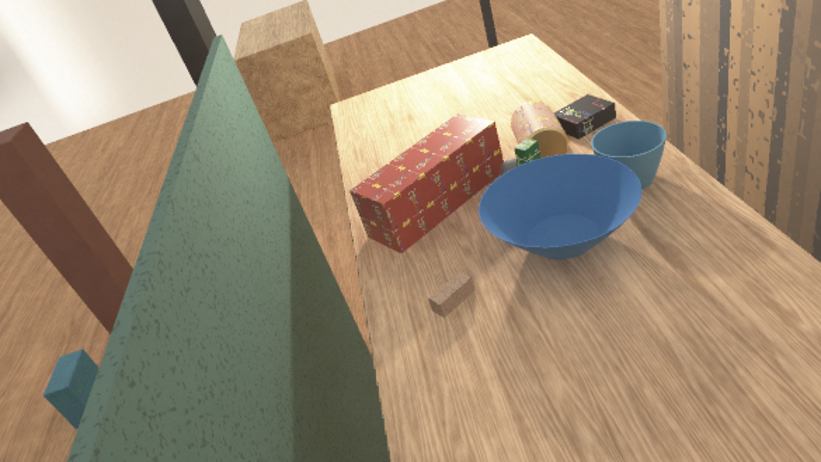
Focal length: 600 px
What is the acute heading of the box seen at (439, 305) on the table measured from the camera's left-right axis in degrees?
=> 42 deg
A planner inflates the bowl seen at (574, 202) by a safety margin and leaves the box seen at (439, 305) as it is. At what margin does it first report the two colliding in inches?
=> 2.5 inches
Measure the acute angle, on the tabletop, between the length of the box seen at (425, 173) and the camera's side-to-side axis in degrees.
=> 43 deg
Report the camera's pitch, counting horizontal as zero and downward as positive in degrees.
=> 35 deg
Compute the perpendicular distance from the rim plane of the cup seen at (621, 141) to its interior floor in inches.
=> 2.5 inches
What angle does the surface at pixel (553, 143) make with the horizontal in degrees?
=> 90 deg
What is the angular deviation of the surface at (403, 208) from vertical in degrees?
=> 0 deg
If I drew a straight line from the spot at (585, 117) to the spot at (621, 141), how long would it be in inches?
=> 5.0 inches
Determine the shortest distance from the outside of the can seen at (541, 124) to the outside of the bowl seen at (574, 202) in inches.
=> 3.4 inches
